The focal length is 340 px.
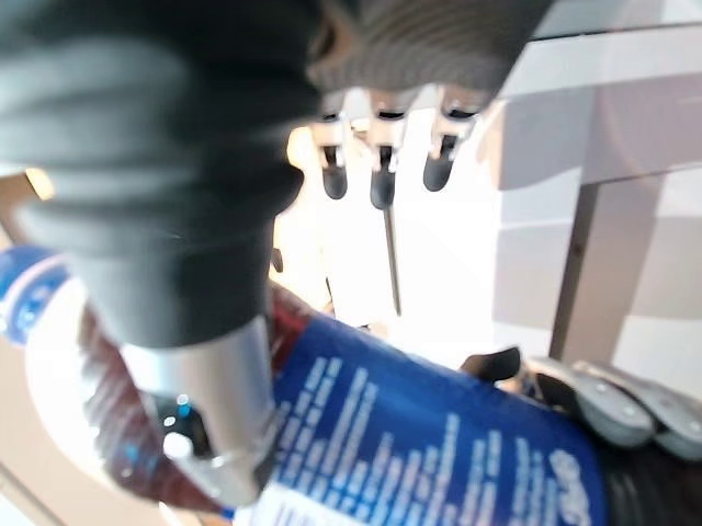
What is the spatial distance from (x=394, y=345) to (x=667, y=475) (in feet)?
0.25

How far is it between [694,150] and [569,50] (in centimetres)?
10.2

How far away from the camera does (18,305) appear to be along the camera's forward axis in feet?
0.33

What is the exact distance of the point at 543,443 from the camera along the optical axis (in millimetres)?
90

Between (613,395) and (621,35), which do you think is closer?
(613,395)

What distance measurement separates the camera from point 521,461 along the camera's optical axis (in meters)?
0.09

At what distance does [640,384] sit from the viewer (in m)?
0.10

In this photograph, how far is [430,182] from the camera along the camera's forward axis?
17.4cm

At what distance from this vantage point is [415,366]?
0.10 m

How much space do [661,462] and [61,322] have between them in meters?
0.16

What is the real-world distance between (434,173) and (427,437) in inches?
4.99

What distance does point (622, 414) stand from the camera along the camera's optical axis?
0.09m

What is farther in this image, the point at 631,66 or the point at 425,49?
the point at 631,66

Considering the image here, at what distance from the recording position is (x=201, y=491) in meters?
0.09

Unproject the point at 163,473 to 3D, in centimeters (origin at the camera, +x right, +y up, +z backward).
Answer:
(-4.3, -5.0, -8.8)

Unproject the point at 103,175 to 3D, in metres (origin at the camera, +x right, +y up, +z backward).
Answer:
(-0.032, 0.014, -0.048)

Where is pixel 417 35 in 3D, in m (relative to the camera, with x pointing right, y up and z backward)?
(0.017, 0.049, -0.070)

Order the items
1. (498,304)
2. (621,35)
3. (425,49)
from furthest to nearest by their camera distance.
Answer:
(498,304) > (621,35) > (425,49)

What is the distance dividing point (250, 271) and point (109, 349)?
0.05 m

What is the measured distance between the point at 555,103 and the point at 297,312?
6.94 inches

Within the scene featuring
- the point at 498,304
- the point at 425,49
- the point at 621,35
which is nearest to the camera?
the point at 425,49

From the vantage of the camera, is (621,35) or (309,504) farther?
(621,35)

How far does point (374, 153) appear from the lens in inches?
6.62
